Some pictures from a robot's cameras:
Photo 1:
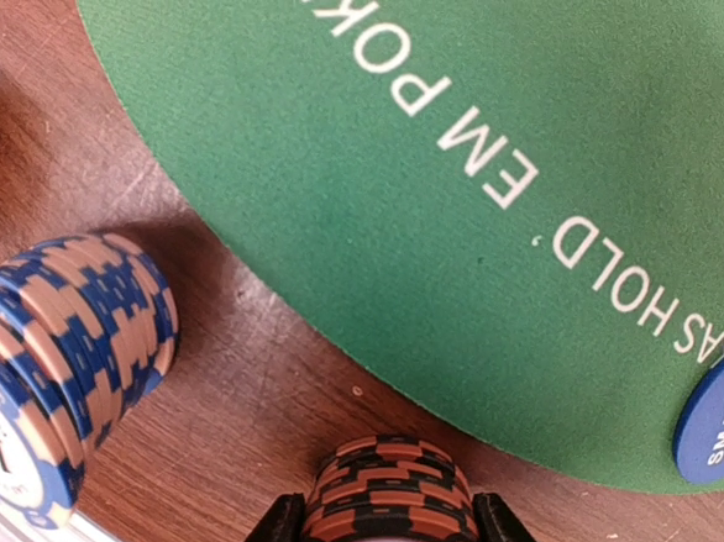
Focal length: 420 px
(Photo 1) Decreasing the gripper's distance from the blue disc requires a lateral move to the right.
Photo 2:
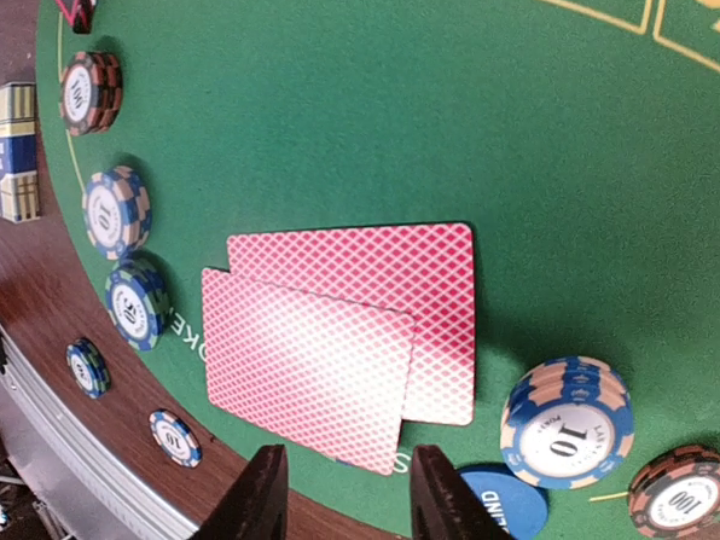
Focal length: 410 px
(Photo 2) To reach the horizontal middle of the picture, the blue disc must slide left.
